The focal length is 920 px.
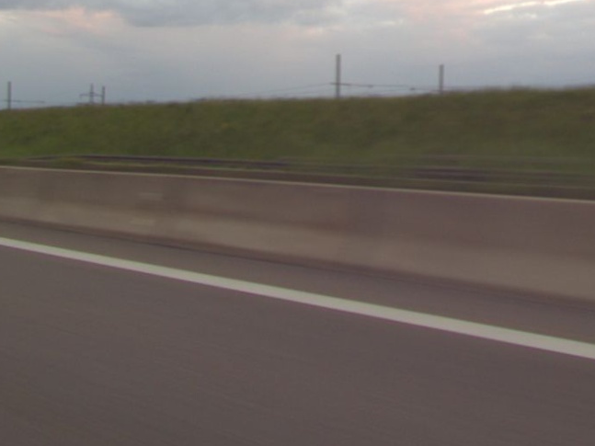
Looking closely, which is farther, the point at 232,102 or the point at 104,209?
the point at 232,102

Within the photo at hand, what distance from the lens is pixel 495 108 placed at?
3897 cm

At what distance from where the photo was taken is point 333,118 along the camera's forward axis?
153 ft

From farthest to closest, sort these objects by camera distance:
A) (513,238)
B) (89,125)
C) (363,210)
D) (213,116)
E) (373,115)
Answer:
(89,125), (213,116), (373,115), (363,210), (513,238)

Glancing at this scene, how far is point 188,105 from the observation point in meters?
59.2

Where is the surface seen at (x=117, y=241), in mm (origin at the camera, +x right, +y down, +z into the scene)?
(-2269, 193, 12542)

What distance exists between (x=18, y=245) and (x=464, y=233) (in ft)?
21.9

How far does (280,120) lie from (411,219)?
135 ft

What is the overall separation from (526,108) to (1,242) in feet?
93.1

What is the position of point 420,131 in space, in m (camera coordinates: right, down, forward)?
(5.52, -3.97, 40.42)

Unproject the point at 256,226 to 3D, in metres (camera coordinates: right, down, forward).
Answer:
(-0.43, 0.03, 10.61)

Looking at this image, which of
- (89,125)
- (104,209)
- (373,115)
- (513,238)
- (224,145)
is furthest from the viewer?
(89,125)

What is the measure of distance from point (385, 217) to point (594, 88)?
3088 cm

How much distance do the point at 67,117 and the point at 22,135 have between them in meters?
3.42

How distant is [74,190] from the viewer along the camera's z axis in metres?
13.9

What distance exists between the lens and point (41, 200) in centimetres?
1470

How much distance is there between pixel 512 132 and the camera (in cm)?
3618

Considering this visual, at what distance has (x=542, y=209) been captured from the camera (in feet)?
25.0

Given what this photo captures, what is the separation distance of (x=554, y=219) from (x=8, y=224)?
996cm

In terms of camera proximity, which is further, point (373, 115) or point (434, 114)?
point (373, 115)

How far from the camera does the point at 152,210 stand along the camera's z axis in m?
12.3

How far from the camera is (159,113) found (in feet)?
198

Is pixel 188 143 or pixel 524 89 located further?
pixel 188 143
